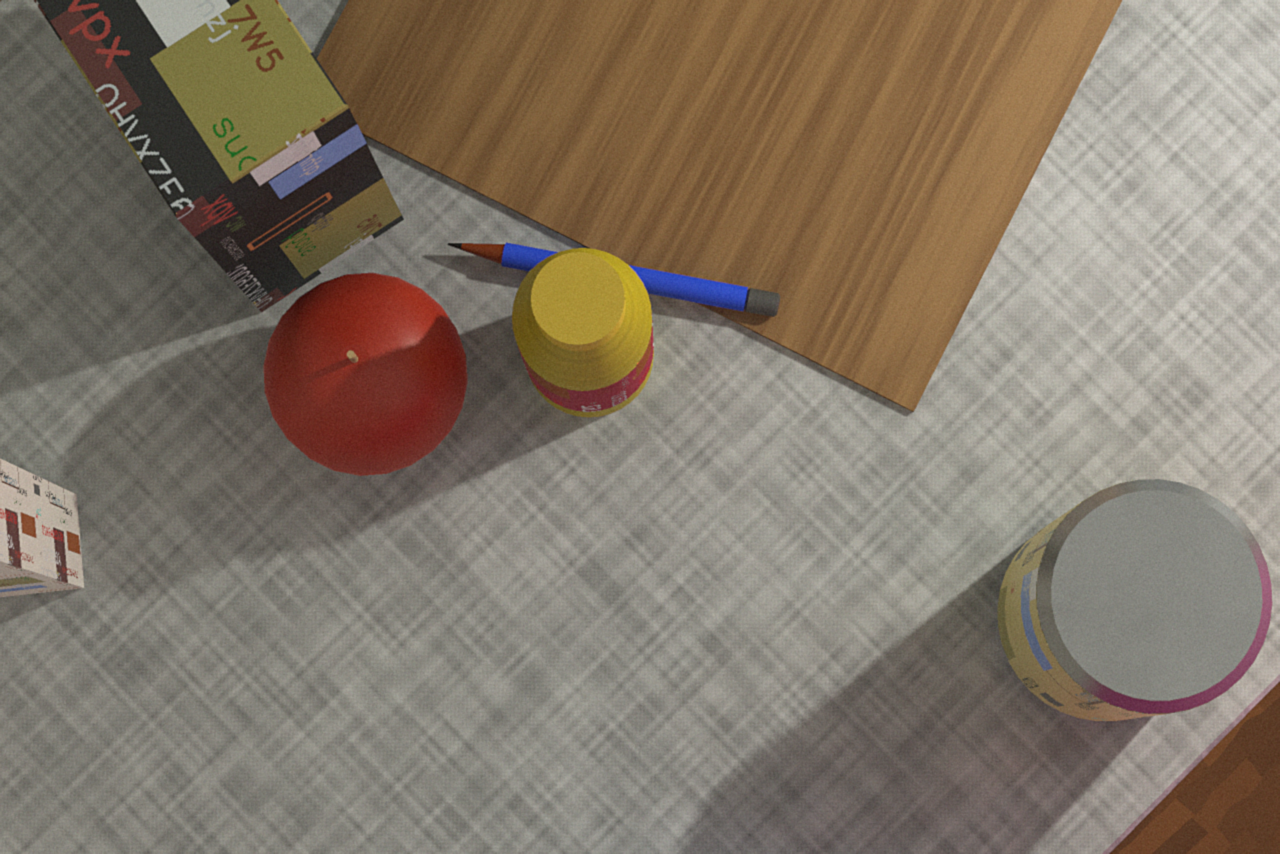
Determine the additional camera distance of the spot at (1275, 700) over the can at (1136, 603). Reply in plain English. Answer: The distance from the camera to the spot at (1275, 700) exceeds that to the can at (1136, 603) by 33.8 inches.
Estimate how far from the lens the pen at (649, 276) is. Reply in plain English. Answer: The pen at (649, 276) sits 36.6 inches from the camera.
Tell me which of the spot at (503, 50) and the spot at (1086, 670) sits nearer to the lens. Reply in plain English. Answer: In the comparison between the spot at (503, 50) and the spot at (1086, 670), the closer to the camera is the spot at (1086, 670).
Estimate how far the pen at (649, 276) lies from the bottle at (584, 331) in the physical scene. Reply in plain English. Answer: The direct distance between the bottle at (584, 331) and the pen at (649, 276) works out to 4.2 inches.
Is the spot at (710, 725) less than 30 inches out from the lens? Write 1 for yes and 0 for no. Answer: 0
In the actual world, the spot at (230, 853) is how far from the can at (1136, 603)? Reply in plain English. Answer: Going straight from the spot at (230, 853) to the can at (1136, 603) covers 13.0 inches.
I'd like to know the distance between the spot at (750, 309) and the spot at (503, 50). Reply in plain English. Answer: The spot at (750, 309) and the spot at (503, 50) are 5.2 inches apart.
